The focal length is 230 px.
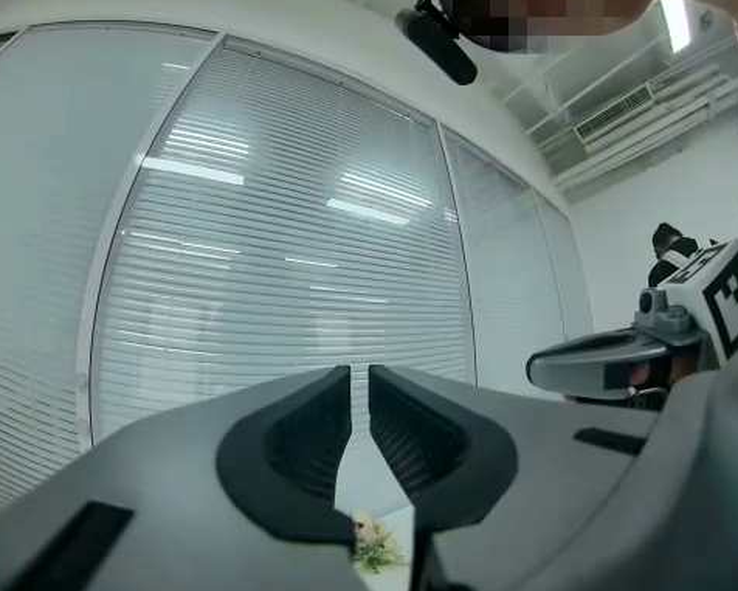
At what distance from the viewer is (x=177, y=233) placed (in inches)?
16.35

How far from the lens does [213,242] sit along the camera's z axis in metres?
0.457

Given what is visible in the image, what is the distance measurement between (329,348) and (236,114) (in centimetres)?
72.3

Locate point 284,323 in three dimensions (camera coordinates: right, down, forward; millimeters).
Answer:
(-193, 67, 522)

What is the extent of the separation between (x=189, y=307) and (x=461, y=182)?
117.9cm

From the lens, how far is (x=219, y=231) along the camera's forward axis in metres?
0.466

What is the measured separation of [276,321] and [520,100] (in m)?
3.116

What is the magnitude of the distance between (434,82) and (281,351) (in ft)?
5.859

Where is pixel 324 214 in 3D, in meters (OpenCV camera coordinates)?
(-0.123, -0.223, 0.615)

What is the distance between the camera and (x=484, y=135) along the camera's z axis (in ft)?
4.246

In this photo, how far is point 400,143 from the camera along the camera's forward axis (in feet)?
2.762

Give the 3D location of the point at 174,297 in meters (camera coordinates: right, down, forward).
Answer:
(-0.402, 0.017, 0.404)

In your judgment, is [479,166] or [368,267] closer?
[368,267]

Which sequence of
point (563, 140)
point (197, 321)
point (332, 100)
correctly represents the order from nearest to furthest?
point (197, 321) → point (332, 100) → point (563, 140)

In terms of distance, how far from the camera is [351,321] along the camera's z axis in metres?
0.609

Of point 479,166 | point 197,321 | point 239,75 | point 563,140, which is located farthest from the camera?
point 563,140

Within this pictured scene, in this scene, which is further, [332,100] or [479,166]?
[479,166]

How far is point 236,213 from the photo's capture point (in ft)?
1.610

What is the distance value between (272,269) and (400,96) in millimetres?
1032

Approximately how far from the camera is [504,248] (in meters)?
1.091

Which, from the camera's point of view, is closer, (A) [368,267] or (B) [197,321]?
(B) [197,321]

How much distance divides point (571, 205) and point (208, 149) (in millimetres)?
3505

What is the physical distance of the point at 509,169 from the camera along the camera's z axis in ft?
4.549
